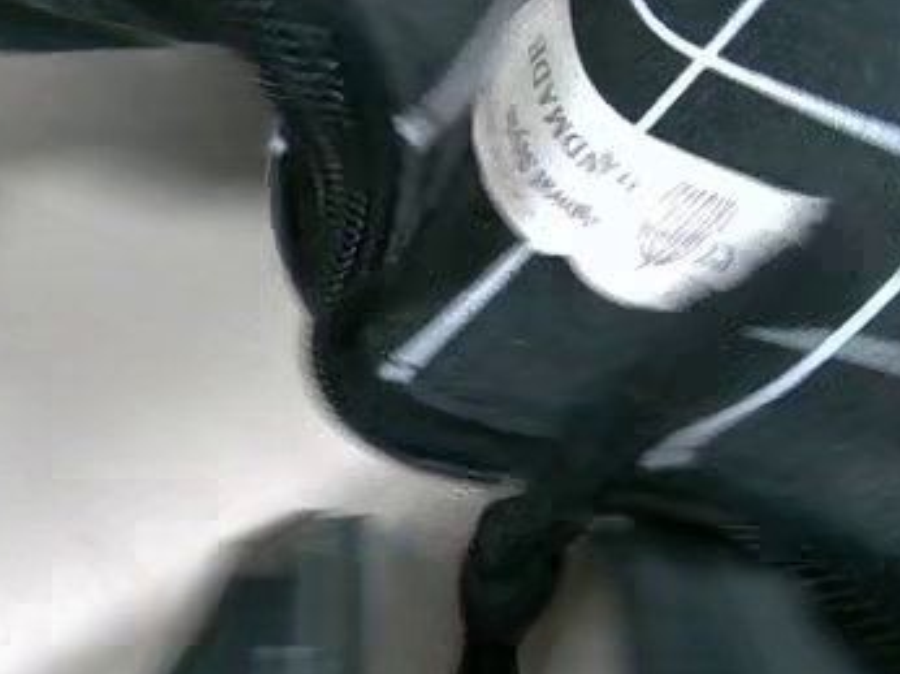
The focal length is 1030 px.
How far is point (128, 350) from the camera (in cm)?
13.8
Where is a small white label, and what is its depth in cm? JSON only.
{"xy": [609, 154], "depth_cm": 10.9}
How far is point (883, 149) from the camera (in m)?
0.107
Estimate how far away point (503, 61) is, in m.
0.110
